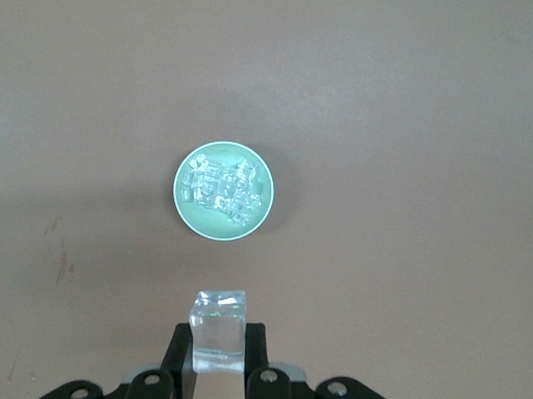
Does the mint green bowl at pixel <210, 223> need a bigger clear spot on the shelf than the ice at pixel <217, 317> before the robot sets it down?
yes
Is a small cleared corner of the counter enough for the ice if it's enough for the mint green bowl at pixel <210, 223>?
yes
